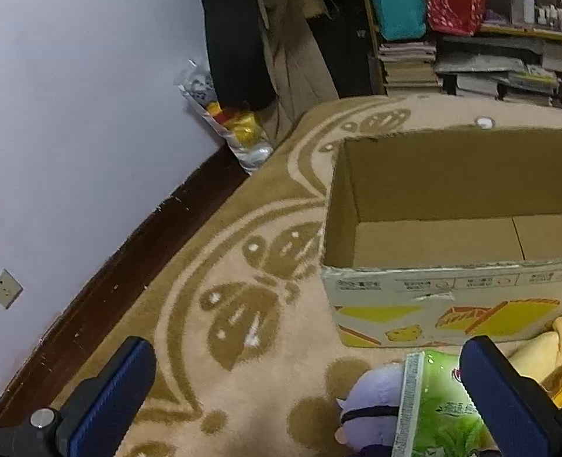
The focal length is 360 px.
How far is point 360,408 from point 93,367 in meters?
0.301

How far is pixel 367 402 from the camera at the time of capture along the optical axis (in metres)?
0.212

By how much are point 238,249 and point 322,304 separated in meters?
0.143

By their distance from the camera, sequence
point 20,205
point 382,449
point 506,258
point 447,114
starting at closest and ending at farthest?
point 382,449, point 506,258, point 447,114, point 20,205

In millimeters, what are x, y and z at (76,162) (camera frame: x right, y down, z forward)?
(-620, -200, 953)

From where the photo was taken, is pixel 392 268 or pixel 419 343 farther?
pixel 419 343

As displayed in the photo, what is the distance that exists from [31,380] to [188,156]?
97.1cm

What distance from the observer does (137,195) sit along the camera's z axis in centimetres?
116.6

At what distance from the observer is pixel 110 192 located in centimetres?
107.8

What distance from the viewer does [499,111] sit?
1.618ft

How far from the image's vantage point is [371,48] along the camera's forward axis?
1.111 meters

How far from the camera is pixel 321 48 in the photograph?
1.110m

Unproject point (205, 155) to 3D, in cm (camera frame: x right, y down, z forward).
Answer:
(-29.6, -28.6, 137.6)

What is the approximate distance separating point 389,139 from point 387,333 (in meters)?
0.161

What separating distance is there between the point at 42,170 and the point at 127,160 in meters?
0.301

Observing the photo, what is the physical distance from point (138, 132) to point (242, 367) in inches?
40.15

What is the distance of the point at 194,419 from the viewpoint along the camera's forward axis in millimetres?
276

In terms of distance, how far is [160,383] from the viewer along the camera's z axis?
31.9 cm

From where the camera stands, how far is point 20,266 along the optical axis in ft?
2.778

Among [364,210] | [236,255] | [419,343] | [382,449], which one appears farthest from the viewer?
[236,255]

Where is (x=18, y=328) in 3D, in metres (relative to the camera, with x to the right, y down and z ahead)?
(-0.801, 0.294, 0.849)

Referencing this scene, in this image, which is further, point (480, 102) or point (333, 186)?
point (480, 102)
